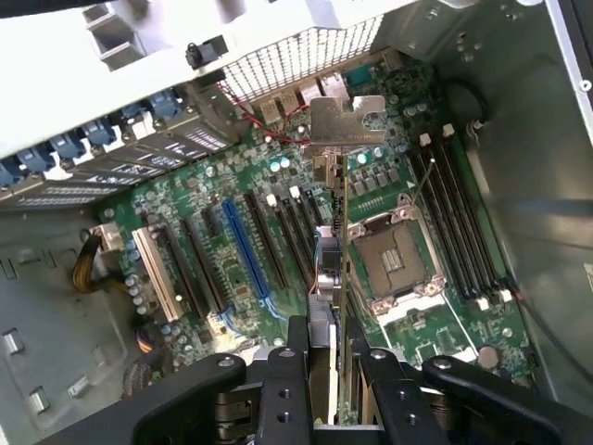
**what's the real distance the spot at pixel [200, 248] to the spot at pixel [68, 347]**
12.3 cm

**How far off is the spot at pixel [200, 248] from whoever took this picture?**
32.6 cm

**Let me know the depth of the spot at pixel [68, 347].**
25.1 cm

